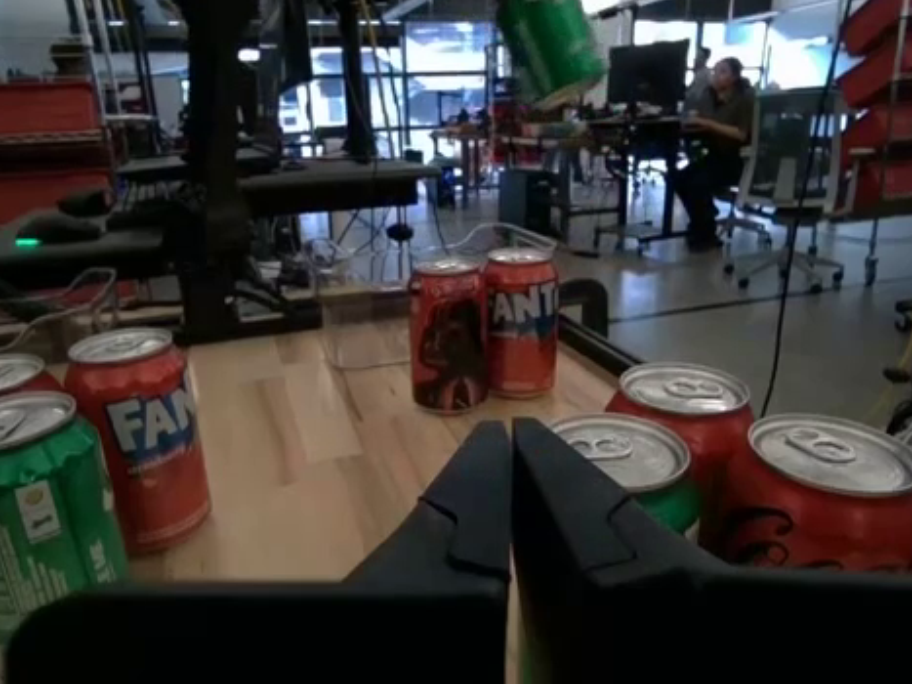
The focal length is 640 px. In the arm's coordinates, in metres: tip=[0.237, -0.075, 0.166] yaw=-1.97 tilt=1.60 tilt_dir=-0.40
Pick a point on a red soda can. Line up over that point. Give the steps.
Red soda can: pixel (446, 286)
Spot straight below the gripper: below the picture
Offset right in the picture ~ -0.006 m
Offset up in the picture ~ 0.386 m
Picture right, in the arm's axes = (cos(yaw), sin(yaw)) = (cos(-1.97), sin(-1.97)) = (-0.389, -0.921)
Picture up, in the arm's axes = (-sin(yaw), cos(yaw)) = (0.921, -0.389)
Move = offset right * picture right + offset up * picture up = -0.006 * (-0.389, -0.921) + 0.386 * (0.921, -0.389) = (0.358, -0.145) m
New position = tip + move = (0.237, -0.075) + (0.358, -0.145) = (0.595, -0.220) m
Length of the move = sqrt(0.358**2 + (-0.145)**2) = 0.386 m
Lined up already (within 0.02 m)? 0.386 >= 0.02, so no
